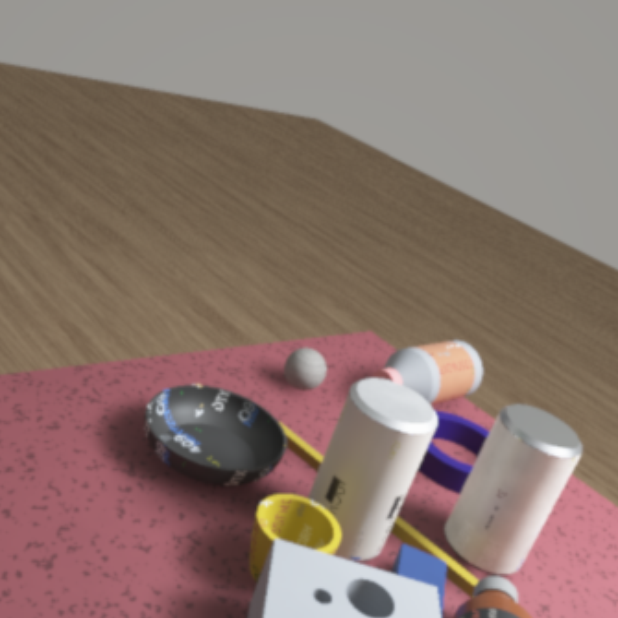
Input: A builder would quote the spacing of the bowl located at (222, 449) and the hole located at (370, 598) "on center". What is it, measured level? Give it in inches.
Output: 8.1
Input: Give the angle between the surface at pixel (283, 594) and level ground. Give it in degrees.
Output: 0
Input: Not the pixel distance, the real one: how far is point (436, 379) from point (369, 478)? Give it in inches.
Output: 10.7
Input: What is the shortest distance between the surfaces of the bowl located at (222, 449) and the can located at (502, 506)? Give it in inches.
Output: 5.7
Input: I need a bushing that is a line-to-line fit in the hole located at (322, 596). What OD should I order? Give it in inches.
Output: 0.5
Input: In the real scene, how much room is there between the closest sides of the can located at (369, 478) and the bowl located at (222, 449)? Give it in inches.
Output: 1.3
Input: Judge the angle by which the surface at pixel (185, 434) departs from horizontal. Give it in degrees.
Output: 1
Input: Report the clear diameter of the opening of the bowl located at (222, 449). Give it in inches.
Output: 4.4
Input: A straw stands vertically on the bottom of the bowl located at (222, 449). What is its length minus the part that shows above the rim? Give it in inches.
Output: 1.0
